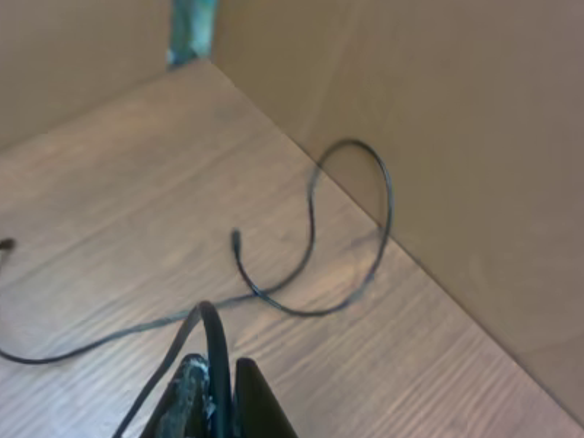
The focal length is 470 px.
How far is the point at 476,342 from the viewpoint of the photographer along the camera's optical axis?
1.983 feet

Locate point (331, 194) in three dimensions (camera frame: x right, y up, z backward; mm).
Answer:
(51, 34, -661)

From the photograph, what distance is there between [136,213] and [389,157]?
316 millimetres

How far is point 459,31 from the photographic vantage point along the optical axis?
437mm

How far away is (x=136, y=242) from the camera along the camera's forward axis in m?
0.558

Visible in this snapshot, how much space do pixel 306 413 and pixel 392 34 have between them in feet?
1.325

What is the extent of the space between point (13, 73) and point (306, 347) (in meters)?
0.461

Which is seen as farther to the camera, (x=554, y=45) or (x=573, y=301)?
(x=573, y=301)

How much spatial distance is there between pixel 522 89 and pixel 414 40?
109mm

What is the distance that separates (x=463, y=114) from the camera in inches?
18.83

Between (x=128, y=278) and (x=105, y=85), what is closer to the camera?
(x=128, y=278)

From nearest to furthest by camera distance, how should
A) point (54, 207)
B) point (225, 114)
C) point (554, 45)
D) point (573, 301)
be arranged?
point (554, 45) → point (573, 301) → point (54, 207) → point (225, 114)

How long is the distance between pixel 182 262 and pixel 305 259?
15.3 cm

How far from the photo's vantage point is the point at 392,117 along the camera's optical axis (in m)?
0.543

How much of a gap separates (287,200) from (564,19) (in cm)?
35.8

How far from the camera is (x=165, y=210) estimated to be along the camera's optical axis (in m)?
0.589

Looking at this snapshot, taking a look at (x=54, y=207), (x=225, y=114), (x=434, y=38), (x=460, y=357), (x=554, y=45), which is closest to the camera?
(x=554, y=45)

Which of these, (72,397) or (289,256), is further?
(289,256)

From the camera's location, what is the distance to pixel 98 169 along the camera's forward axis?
59.3 cm

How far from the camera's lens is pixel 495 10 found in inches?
16.00

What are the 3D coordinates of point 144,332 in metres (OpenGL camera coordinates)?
(-0.163, -0.126, -0.510)

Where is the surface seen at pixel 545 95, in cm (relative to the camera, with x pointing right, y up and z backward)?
(20.8, 10.3, -41.7)

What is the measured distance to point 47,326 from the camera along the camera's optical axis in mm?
487
